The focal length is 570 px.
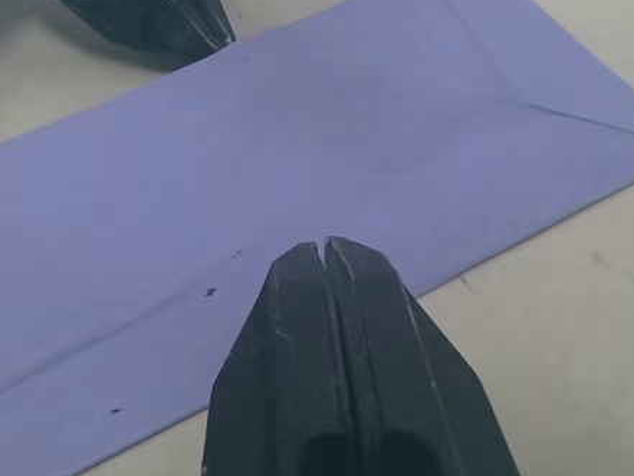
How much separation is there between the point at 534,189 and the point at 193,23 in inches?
3.55

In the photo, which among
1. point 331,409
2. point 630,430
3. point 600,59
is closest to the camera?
point 331,409

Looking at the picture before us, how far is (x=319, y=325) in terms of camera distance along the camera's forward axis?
7.0 centimetres

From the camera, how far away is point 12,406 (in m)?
0.100

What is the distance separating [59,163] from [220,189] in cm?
4.1

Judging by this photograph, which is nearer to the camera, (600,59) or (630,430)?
(630,430)

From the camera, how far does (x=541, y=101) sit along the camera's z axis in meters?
0.135

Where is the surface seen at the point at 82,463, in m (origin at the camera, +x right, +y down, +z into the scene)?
(-0.040, 0.038, 0.095)

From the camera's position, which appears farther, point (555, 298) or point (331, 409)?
point (555, 298)

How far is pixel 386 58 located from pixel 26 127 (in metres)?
0.094

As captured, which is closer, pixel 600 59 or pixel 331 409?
pixel 331 409

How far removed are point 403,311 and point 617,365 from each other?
0.058 metres

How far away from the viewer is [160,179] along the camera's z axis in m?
0.124

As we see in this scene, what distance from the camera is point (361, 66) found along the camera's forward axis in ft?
0.463

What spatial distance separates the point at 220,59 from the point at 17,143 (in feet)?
0.182

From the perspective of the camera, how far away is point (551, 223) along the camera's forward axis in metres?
0.120

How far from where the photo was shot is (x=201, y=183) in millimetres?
123

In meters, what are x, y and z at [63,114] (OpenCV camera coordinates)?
(-0.065, -0.032, 0.139)

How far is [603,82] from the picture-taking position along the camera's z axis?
138 mm

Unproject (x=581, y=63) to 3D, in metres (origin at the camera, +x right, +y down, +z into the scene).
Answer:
(0.065, -0.043, 0.141)

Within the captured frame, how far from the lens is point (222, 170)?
0.410ft

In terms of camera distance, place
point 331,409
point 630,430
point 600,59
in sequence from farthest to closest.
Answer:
1. point 600,59
2. point 630,430
3. point 331,409

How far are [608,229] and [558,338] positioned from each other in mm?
28
